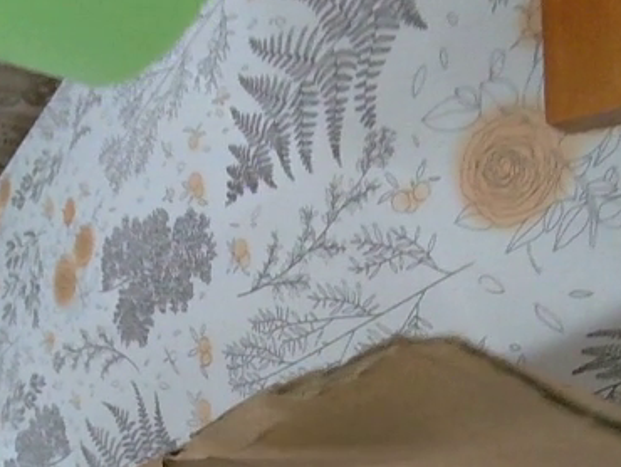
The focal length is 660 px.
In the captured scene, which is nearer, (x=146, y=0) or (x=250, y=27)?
(x=146, y=0)

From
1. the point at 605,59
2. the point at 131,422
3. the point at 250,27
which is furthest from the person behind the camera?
the point at 131,422

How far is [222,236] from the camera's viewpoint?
36.6 cm

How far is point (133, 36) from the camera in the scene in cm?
10.4

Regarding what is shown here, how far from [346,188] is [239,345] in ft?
0.346

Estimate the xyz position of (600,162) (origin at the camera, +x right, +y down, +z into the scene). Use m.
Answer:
(0.096, -0.023, 0.232)

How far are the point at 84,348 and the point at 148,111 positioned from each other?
0.180m

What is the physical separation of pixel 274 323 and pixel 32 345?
300 millimetres

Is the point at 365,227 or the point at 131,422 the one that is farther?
the point at 131,422

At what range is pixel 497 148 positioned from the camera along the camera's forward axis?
25.8cm

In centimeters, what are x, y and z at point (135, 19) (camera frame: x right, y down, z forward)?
(-2.7, -3.2, 10.0)

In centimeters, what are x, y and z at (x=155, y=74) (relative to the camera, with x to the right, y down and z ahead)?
(-10.2, -10.3, 42.9)

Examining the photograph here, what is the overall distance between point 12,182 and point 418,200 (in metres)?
0.446

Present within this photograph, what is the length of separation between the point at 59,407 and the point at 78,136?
21.2cm

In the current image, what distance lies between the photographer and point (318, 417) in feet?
0.334

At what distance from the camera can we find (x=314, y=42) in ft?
1.083

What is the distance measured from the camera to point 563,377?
23.1cm

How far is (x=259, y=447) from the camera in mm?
108

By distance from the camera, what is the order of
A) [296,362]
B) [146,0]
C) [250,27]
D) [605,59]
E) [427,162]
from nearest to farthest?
[146,0] < [605,59] < [427,162] < [296,362] < [250,27]

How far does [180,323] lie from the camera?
388 millimetres

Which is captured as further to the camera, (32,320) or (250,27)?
(32,320)

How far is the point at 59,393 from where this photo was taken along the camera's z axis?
49.2cm

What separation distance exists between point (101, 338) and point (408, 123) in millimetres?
278
